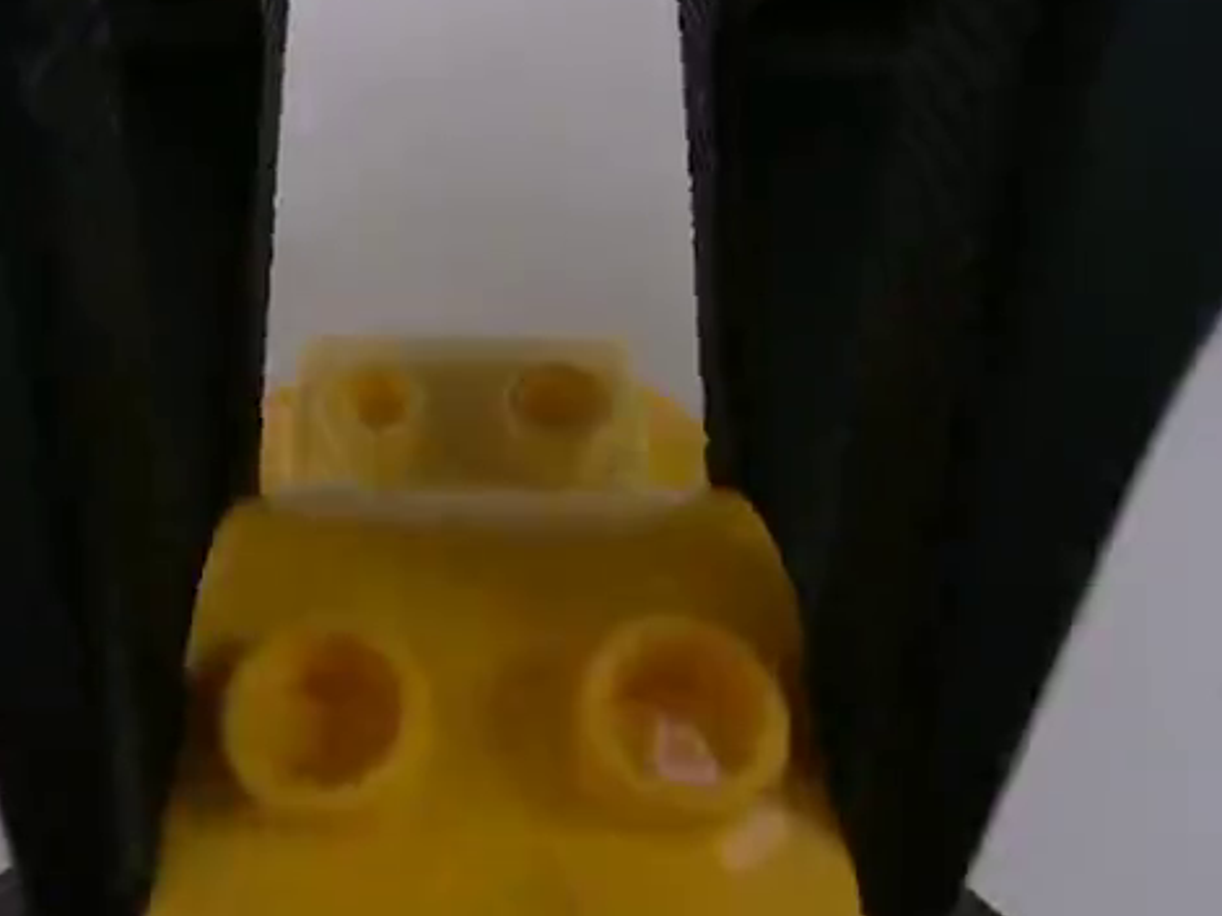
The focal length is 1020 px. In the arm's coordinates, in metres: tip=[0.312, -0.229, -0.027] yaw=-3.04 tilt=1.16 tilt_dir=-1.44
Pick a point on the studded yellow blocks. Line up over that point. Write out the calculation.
Studded yellow blocks: pixel (499, 746)
Going straight down, the gripper lands at: (468, 837)
Error right in the picture ≈ 0.005 m
Error up in the picture ≈ -0.012 m, ignoring height (the point only appears above the landing spot because of the viewpoint)
Picture right, in the arm's axes = (cos(yaw), sin(yaw)) = (cos(-3.04), sin(-3.04)) = (-0.995, -0.101)
Picture up, in the arm's axes = (-sin(yaw), cos(yaw)) = (0.101, -0.995)
Move = error right × picture right + error up × picture up = 0.005 × (-0.995, -0.101) + (-0.012) × (0.101, -0.995) = (-0.006, 0.011) m
New position = tip + move = (0.312, -0.229) + (-0.006, 0.011) = (0.306, -0.218) m
Distance to move = √((-0.006)² + 0.011²) = 0.013 m
Lined up already (within 0.02 m)? 0.013 < 0.02, so yes
